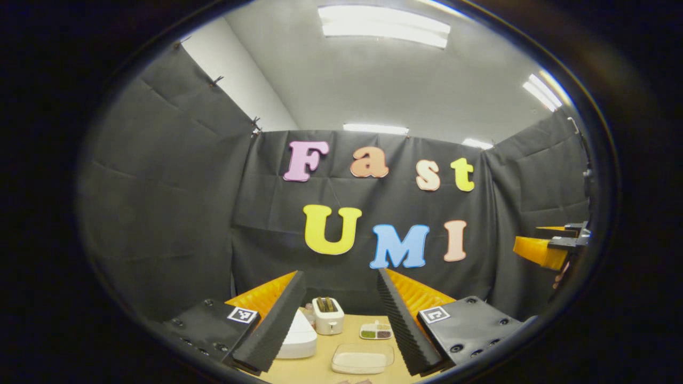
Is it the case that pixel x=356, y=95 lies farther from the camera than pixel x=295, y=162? Yes
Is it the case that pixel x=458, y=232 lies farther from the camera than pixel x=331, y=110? No
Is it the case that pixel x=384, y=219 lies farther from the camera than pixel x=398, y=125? No
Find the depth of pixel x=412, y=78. Looks like 1.78 metres.
